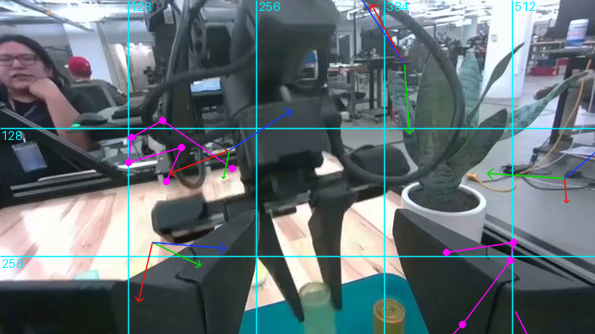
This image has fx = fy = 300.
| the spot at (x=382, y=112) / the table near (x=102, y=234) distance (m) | 4.4 |
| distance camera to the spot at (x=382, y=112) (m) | 4.5 |
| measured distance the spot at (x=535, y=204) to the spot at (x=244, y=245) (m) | 2.9 |
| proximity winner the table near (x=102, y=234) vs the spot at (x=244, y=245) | spot at (x=244, y=245) |
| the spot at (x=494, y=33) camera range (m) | 3.7 |
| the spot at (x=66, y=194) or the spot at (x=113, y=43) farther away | spot at (x=113, y=43) |
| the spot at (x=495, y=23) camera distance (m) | 3.7 |
